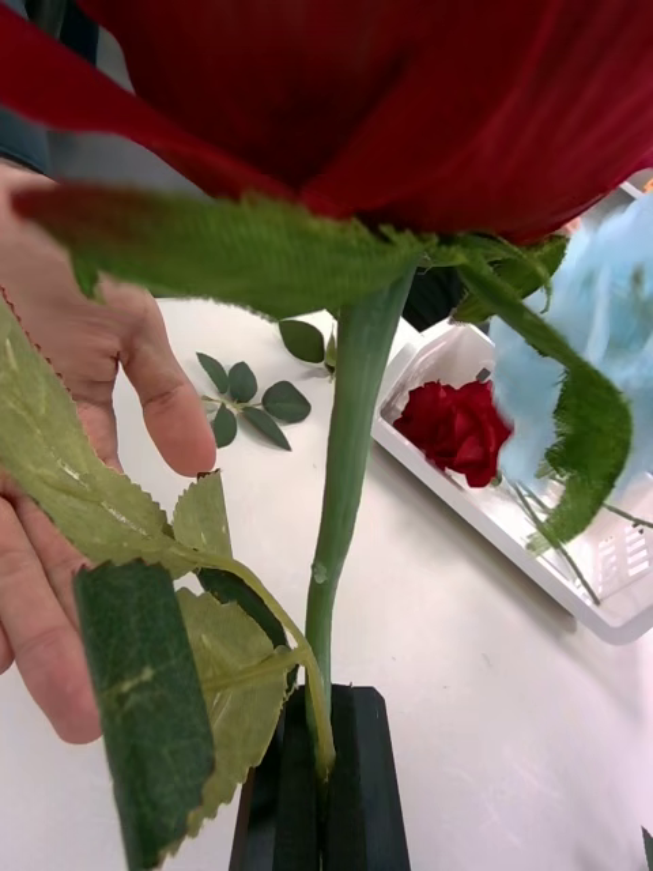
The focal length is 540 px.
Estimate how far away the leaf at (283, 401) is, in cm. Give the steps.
Physical size ≈ 4.7 cm
Endpoints: (269, 387), (301, 419)
Size in the image = √((301 − 269)² + (419 − 387)²) = 45 px
Depth = focal length × physical size ÷ size in the image = 540 × 4.7 ÷ 45 = 56.4 cm
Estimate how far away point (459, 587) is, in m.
0.503
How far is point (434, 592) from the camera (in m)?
0.478
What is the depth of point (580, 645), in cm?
54.2
